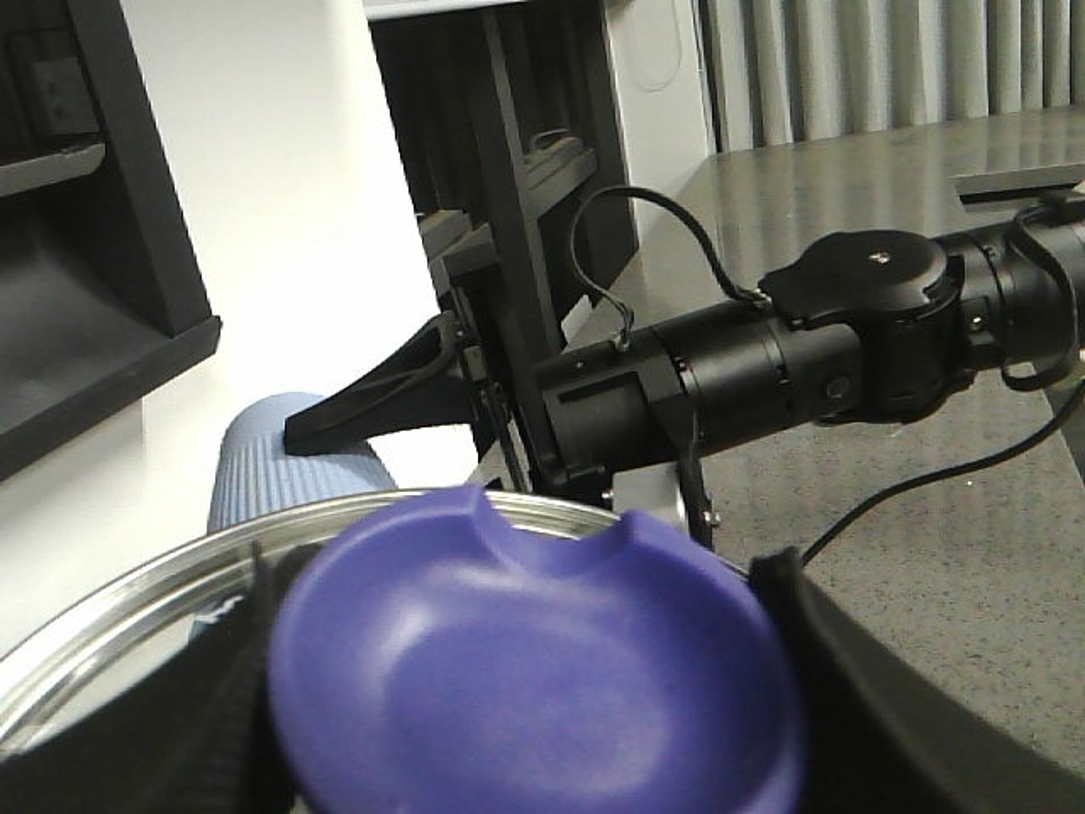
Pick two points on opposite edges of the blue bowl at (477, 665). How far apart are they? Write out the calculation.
Physical size: about 5.2 cm
Edges: (272, 650), (782, 650)
Size in pixels = 782 - 272 = 510 px
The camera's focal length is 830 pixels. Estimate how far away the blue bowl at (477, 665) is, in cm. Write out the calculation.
Distance from the camera = focal length * physical size / size in pixels = 830 * 5.2 / 510 = 8.5 cm
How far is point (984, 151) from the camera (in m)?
1.89
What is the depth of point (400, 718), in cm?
8.3
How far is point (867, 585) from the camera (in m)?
0.65
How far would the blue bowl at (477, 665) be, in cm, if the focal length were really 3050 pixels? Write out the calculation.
Distance from the camera = focal length * physical size / size in pixels = 3050 * 5.2 / 510 = 31.1 cm
